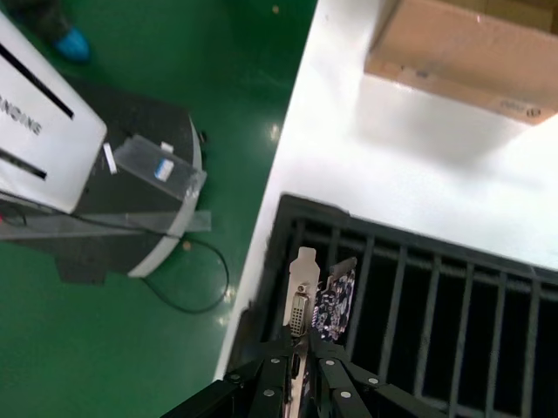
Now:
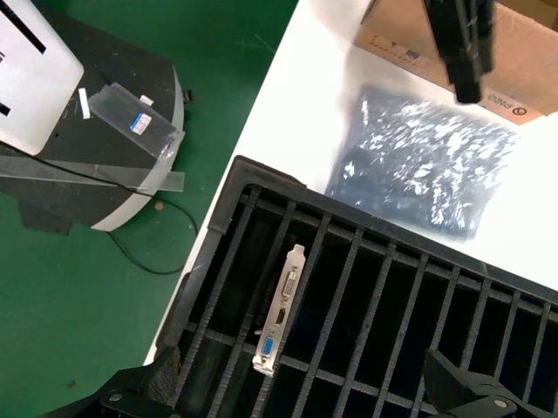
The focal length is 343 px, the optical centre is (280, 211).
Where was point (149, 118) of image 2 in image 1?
[171, 164]
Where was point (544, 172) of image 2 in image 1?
out of view
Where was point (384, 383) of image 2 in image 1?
[452, 396]
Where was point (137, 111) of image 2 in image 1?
[159, 158]
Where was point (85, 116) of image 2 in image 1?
[112, 169]
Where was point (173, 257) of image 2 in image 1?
[205, 294]
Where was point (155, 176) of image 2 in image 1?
[182, 218]
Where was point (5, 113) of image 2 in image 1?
[43, 177]
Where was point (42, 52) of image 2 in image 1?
[71, 117]
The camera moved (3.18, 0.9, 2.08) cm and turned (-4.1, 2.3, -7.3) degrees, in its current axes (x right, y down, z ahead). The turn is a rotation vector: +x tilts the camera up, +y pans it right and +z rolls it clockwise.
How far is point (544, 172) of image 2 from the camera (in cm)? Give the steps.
Match in image 1: out of view, so can't triangulate
Estimated depth ≈ 54.4 cm
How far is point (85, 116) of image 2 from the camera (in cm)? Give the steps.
Match in image 1: (112, 169)
Lens distortion: small
With the camera's turn undone = (112, 169) rotated by (4.1, -2.3, 7.3) degrees = (101, 120)
Disparity in x = 101 - 85 = 16 px
Pixels from centre = 101 - 280 = -179 px
Depth = (focal length × move right - pixels from centre × move ahead) / disparity = (343 × 3.18 - (-179) × 2.08) / 16 = (1090.74 - (-372.32)) / 16 = 1463.06 / 16 = 91.4 cm
